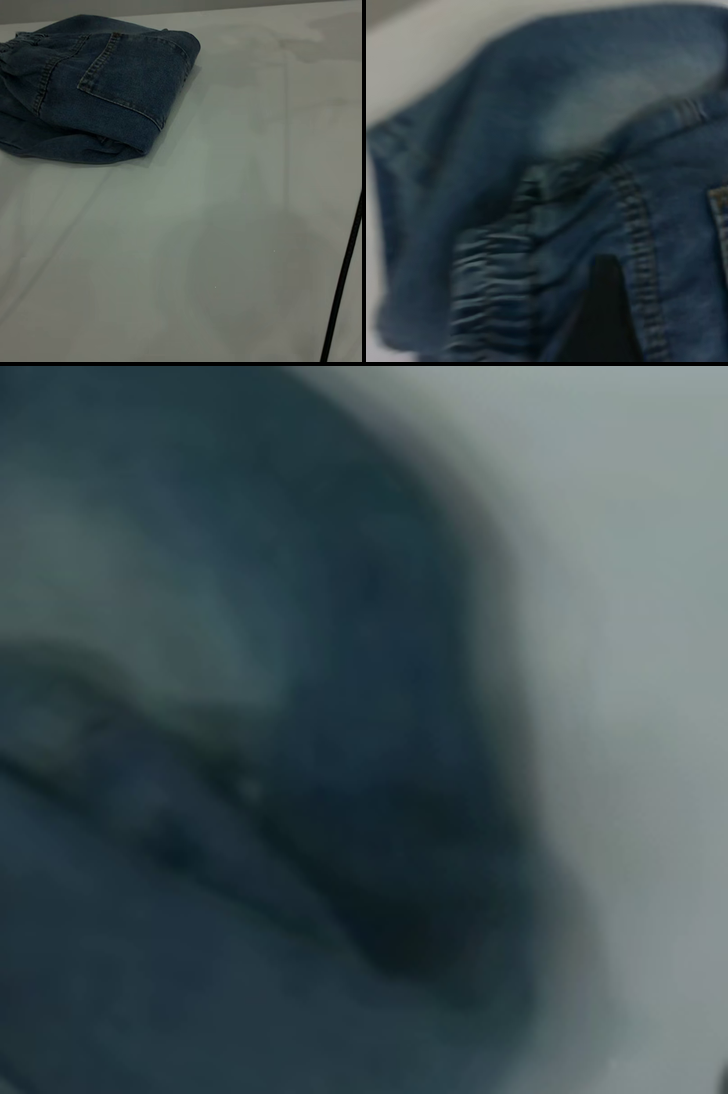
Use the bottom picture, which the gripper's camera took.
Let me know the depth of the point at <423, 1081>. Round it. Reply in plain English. The point at <423, 1081> is at a depth of 37 cm.
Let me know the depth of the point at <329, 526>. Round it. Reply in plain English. The point at <329, 526> is at a depth of 40 cm.
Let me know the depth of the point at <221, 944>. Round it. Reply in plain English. The point at <221, 944> is at a depth of 38 cm.
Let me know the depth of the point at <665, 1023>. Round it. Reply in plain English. The point at <665, 1023> is at a depth of 36 cm.
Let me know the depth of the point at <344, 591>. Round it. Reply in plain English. The point at <344, 591> is at a depth of 40 cm.
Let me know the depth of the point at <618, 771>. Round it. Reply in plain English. The point at <618, 771> is at a depth of 37 cm.
